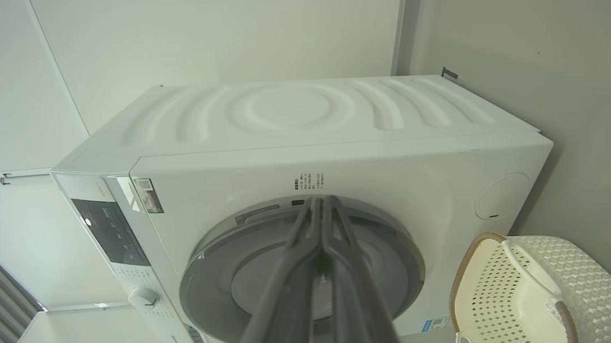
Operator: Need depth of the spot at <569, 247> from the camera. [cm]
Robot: About 42.6 centimetres
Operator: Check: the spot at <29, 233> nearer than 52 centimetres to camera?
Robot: No
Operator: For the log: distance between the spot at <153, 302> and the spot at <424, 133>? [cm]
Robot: About 59.2 centimetres
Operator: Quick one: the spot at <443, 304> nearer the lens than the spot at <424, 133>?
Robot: No
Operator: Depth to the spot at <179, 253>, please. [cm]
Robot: About 48.9 centimetres
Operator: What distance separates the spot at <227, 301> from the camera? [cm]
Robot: About 50.2 centimetres
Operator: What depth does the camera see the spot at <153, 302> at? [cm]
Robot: About 55.2 centimetres
